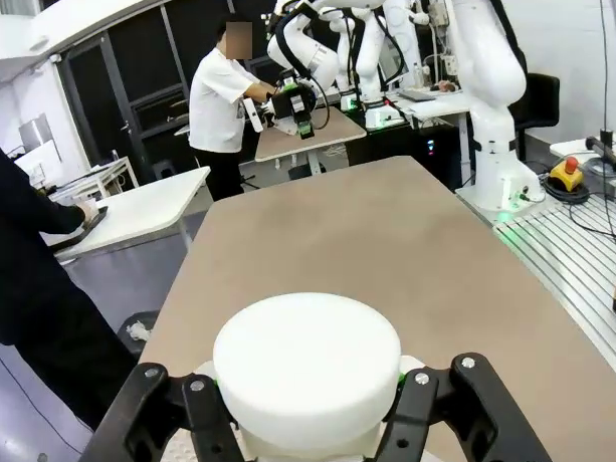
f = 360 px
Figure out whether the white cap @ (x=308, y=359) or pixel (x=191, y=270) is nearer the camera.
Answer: the white cap @ (x=308, y=359)
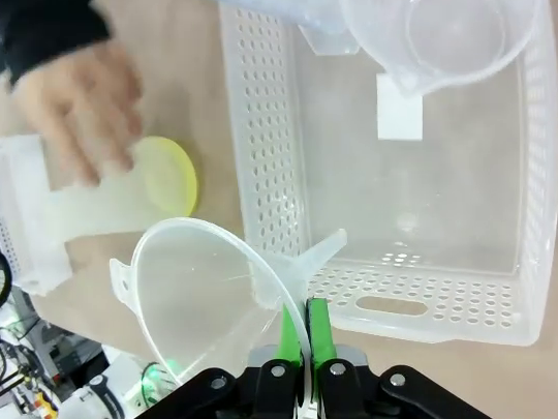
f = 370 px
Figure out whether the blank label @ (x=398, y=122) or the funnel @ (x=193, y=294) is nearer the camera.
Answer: the funnel
